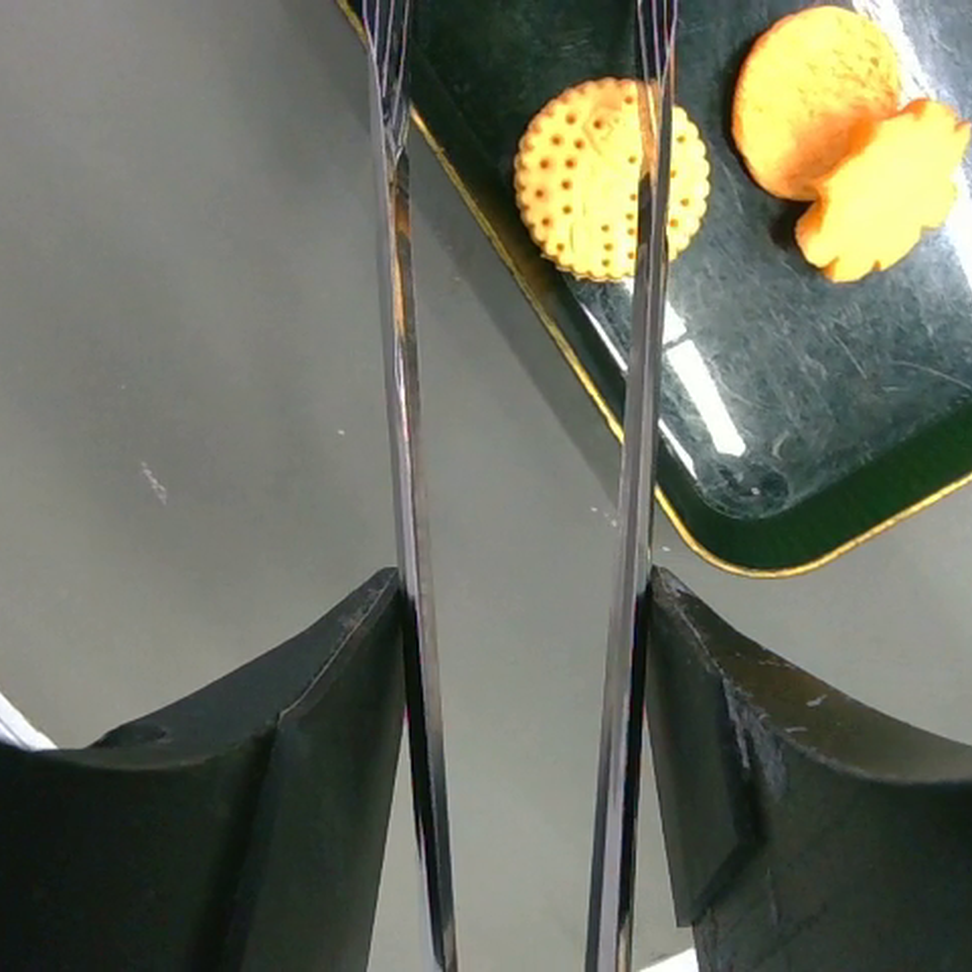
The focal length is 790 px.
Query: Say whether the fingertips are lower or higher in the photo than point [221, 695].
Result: Higher
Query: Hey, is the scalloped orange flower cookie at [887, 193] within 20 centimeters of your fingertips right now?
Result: Yes
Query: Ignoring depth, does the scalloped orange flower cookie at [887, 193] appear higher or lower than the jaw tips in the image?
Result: Higher
